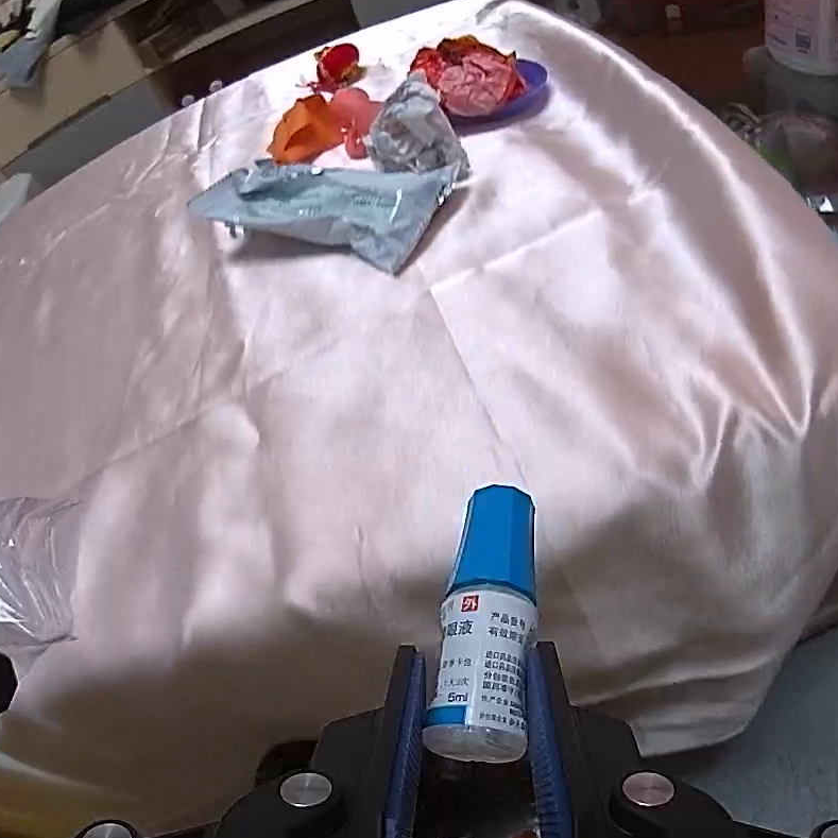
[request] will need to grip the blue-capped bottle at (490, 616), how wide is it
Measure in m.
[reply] 0.019 m.
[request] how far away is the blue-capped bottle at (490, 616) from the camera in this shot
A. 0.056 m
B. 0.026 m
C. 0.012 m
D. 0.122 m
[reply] D.
